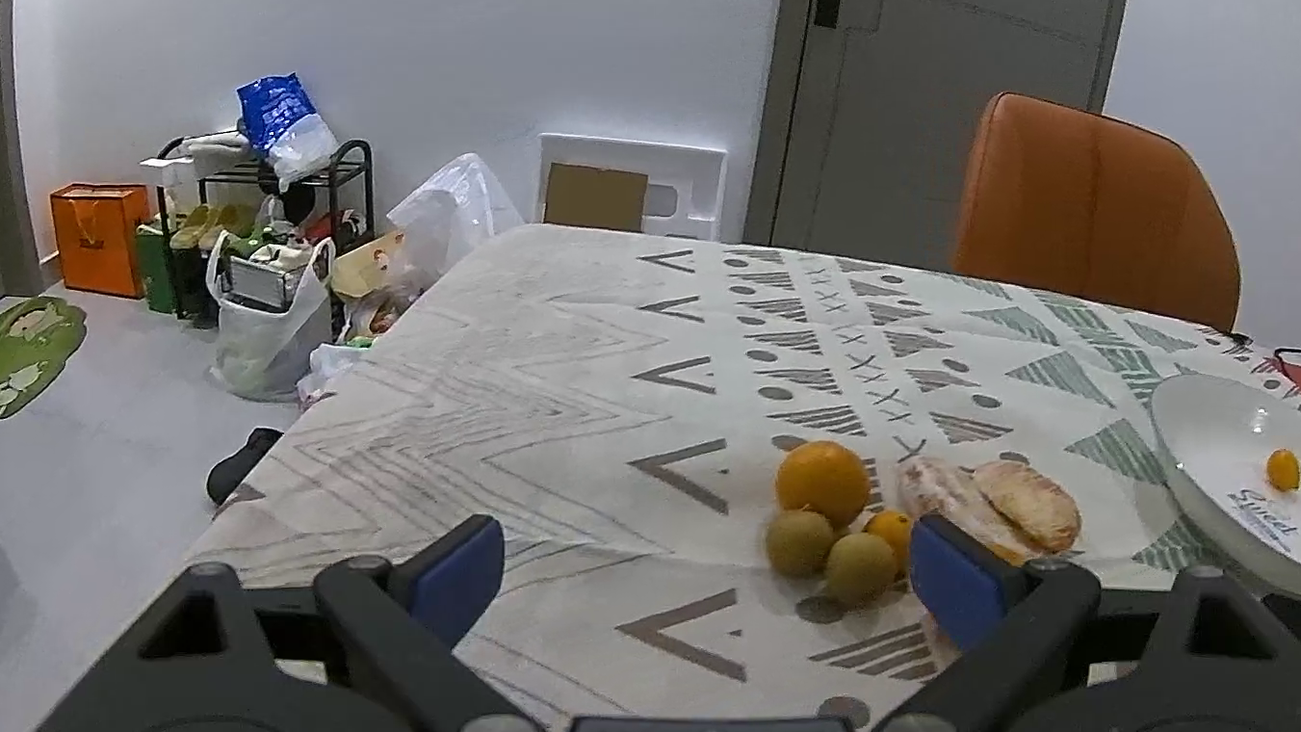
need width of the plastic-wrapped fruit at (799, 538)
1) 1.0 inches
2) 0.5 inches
1
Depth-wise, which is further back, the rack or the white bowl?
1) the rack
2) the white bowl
1
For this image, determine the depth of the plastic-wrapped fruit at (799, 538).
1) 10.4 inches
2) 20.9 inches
1
